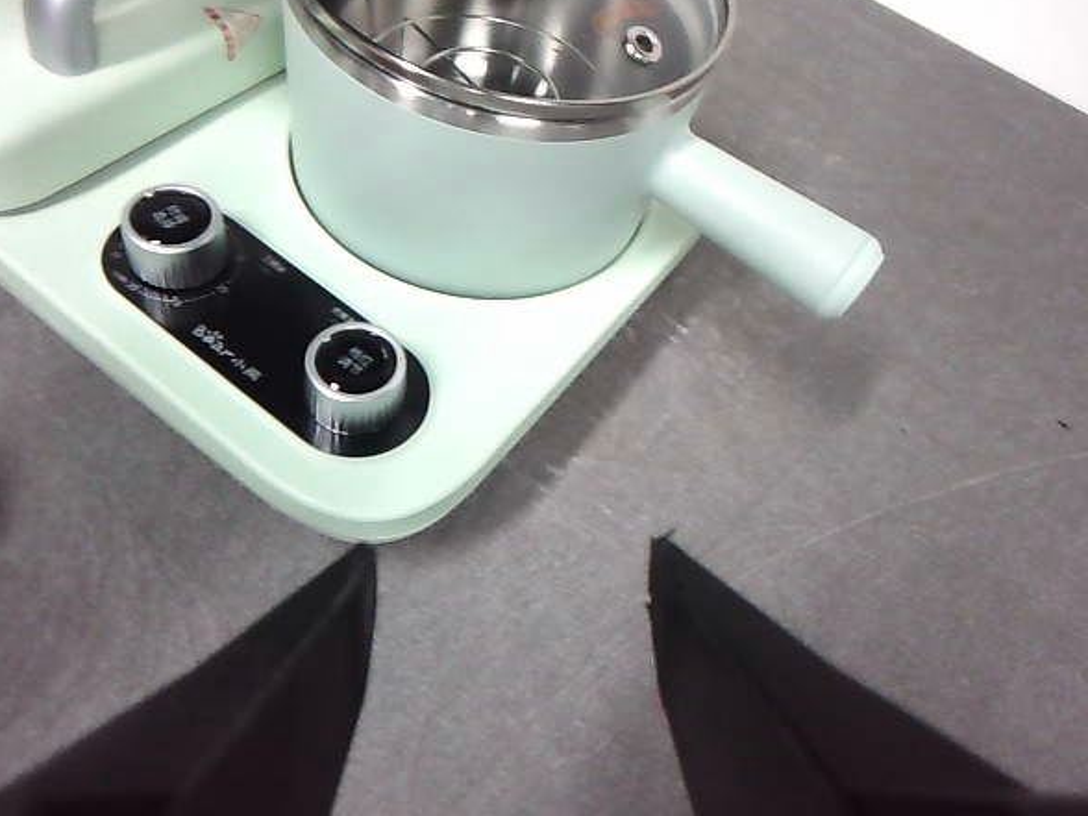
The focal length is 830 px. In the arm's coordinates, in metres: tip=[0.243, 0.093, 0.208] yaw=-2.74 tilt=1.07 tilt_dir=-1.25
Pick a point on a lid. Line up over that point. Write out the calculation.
Lid: at (485, 34)
Going straight down, the gripper lands: below the picture
Error right in the picture ≈ -0.002 m
Error up in the picture ≈ 0.278 m
Picture right, in the arm's axes = (cos(yaw), sin(yaw)) = (cos(-2.74), sin(-2.74)) = (-0.920, -0.391)
Picture up, in the arm's axes = (-sin(yaw), cos(yaw)) = (0.391, -0.920)
Move = error right × picture right + error up × picture up = -0.002 × (-0.920, -0.391) + 0.278 × (0.391, -0.920) = (0.111, -0.255) m
Target = tip + move = (0.243, 0.093) + (0.111, -0.255) = (0.354, -0.162) m
Distance to move = √(0.111² + (-0.255)²) = 0.278 m
Already lined up (within 0.02 m)? 0.278 ≥ 0.02, so no
